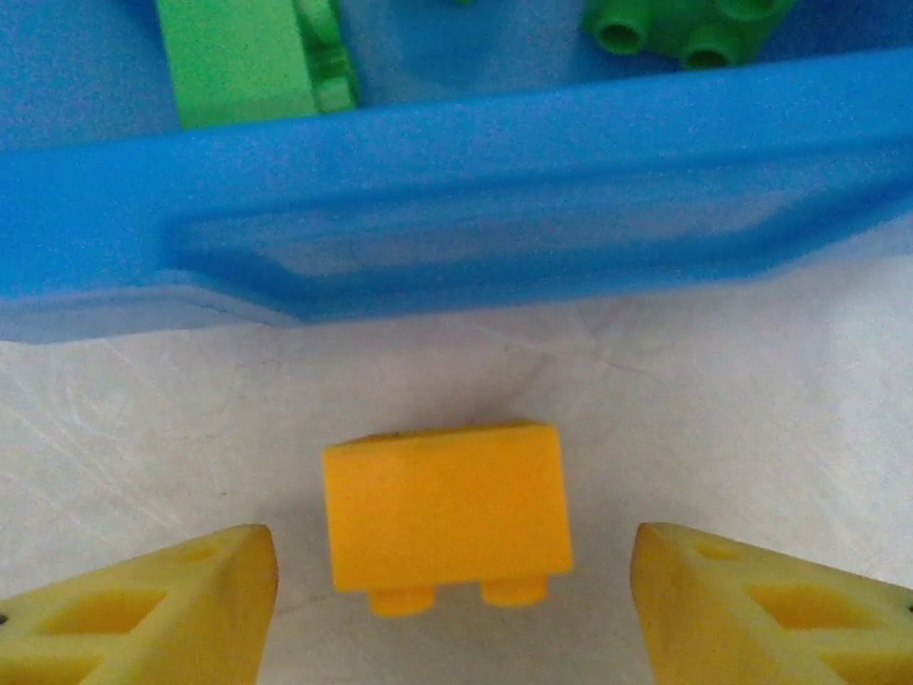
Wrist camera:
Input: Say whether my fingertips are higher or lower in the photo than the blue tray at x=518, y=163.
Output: lower
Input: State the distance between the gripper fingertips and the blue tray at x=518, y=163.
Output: 2.6 in
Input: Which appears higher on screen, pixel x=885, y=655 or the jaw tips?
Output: the jaw tips
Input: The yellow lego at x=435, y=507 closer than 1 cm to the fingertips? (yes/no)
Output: no
